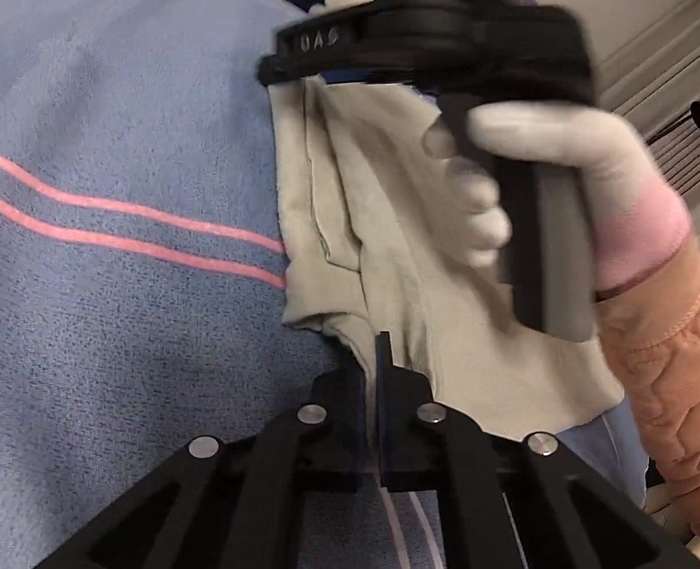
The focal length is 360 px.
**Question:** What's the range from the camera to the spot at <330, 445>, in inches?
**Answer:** 3 in, roughly.

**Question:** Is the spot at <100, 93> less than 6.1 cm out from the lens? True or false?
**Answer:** False.

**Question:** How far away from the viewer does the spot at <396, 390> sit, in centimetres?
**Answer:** I'd estimate 10 cm.

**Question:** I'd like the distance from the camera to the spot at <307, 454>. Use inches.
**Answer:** Maybe 3 in.

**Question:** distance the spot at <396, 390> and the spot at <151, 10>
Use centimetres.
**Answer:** Around 25 cm.

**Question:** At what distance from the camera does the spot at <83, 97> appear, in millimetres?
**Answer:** 102 mm from the camera.

